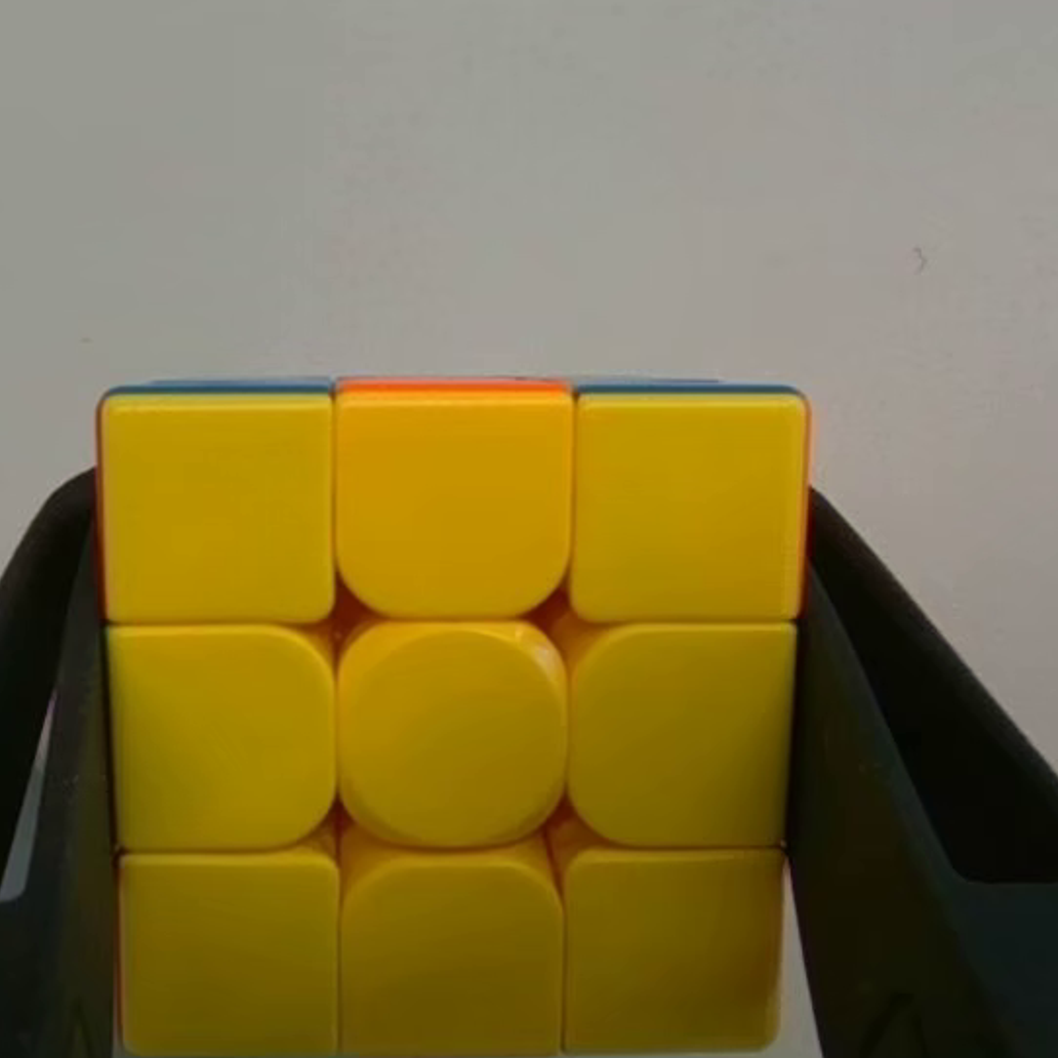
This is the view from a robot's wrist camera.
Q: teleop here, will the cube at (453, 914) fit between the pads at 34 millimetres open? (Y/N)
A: Y
